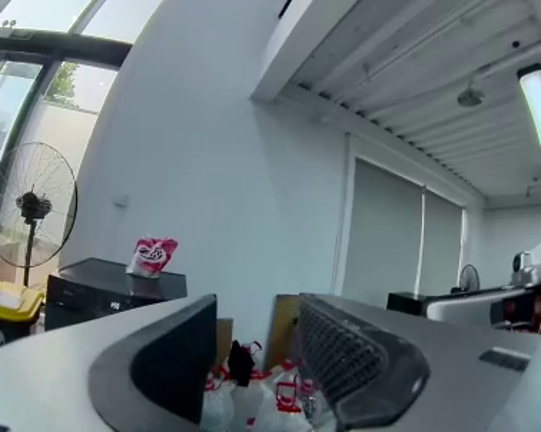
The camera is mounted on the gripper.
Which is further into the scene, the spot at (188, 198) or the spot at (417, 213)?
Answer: The spot at (417, 213)
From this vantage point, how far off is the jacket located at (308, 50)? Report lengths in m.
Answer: I'd need a view that shows the jacket, and this one doesn't.
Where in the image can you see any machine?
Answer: (103, 292)
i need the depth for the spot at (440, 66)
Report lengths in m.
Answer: ~1.25 meters
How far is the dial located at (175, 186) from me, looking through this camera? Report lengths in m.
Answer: I can't tell, because I don't see any dial.
